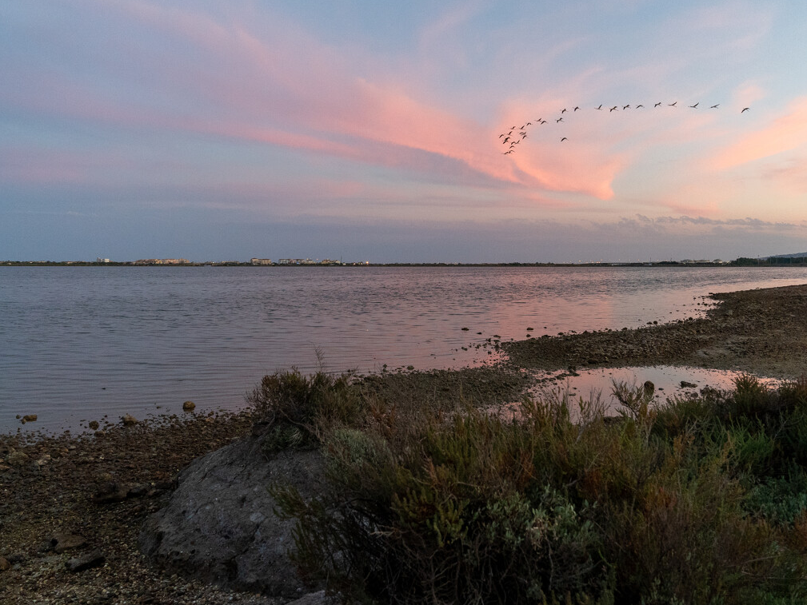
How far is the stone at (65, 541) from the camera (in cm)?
503.1
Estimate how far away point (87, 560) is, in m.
4.676
